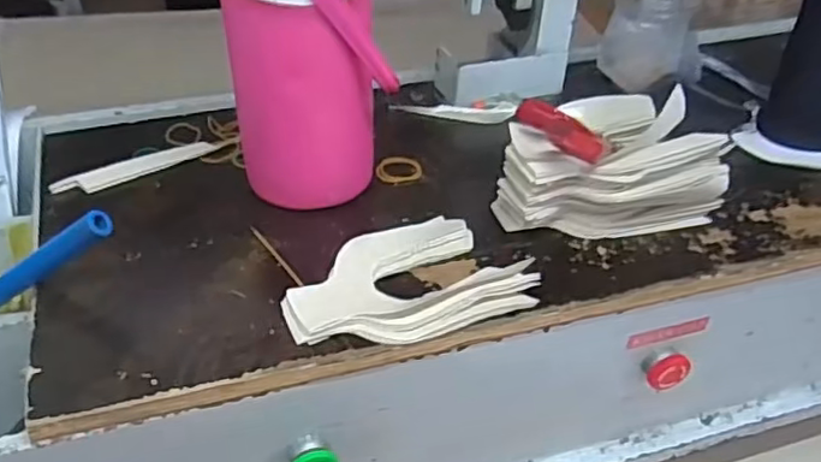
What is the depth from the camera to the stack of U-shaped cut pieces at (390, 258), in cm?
56.9
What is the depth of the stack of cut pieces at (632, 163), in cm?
63.7
